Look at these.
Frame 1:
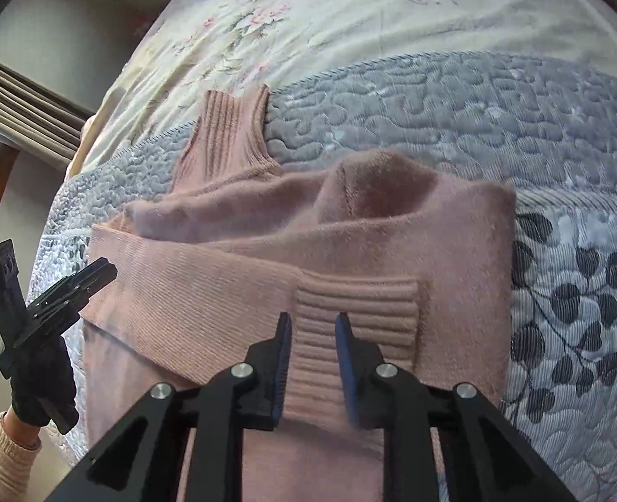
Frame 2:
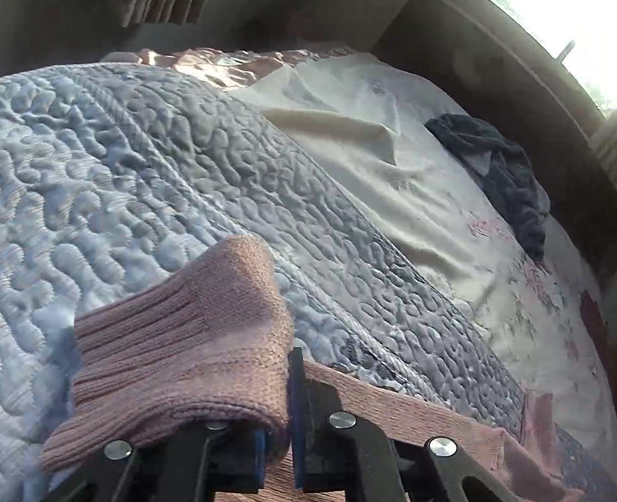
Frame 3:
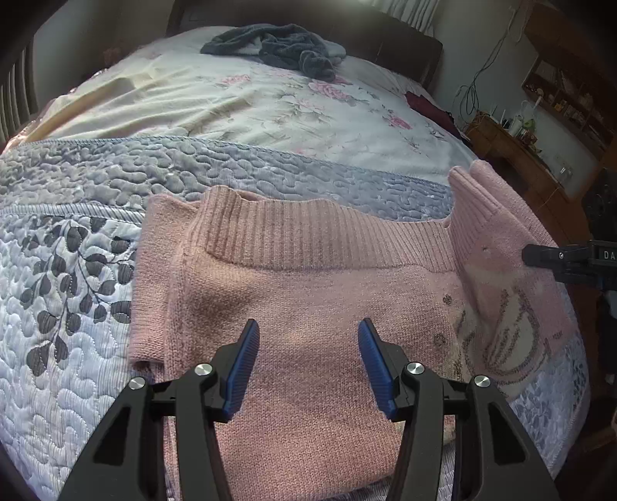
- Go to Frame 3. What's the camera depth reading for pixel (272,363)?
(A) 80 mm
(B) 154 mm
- B
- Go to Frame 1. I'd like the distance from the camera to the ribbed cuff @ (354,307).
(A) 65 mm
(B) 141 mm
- B
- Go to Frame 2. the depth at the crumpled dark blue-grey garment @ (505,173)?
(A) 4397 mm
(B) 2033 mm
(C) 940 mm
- C
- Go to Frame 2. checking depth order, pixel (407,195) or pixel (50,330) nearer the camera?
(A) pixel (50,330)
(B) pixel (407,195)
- A
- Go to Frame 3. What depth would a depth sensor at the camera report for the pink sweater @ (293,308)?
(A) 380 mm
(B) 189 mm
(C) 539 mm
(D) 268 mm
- B
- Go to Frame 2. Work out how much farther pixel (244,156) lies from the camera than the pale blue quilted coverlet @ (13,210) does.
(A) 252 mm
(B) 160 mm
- B
